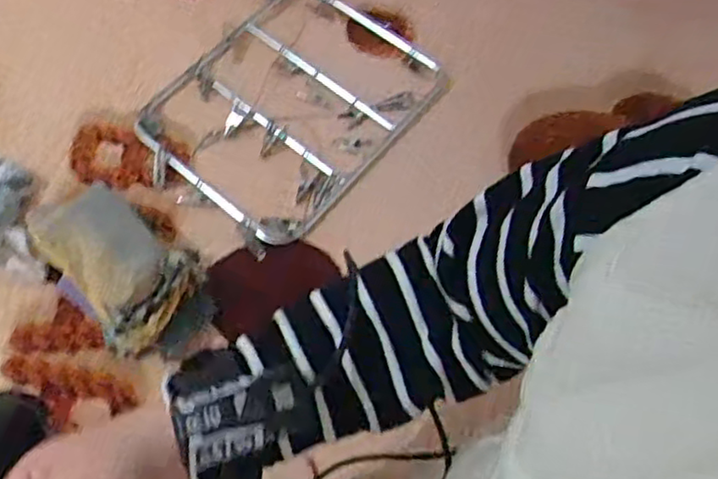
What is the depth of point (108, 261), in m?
0.617
